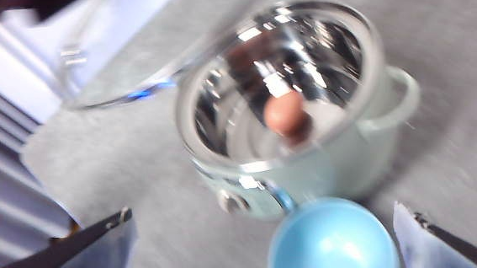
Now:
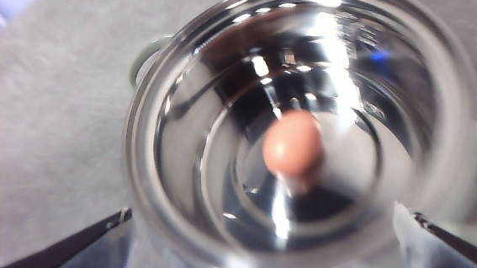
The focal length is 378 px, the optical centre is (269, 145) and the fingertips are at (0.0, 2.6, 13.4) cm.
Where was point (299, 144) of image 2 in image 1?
[288, 110]
